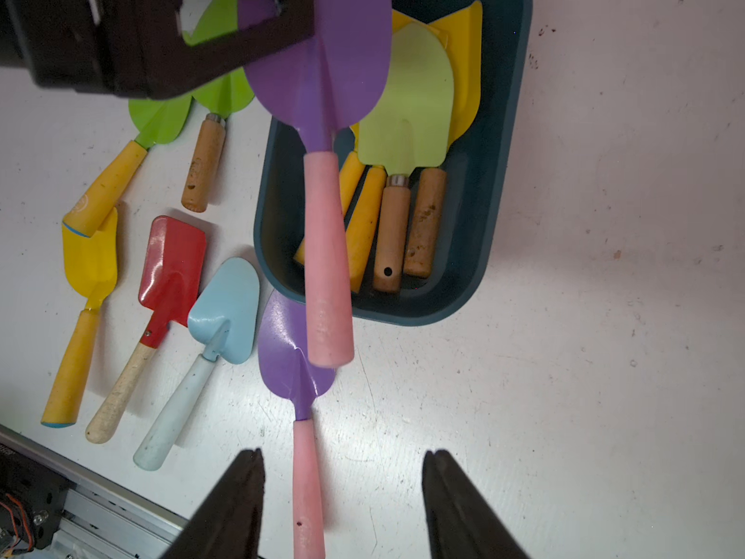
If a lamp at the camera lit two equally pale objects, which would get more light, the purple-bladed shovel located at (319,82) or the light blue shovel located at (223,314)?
the purple-bladed shovel
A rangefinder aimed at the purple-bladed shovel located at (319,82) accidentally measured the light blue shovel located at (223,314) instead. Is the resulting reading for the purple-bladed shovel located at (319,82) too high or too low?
too high
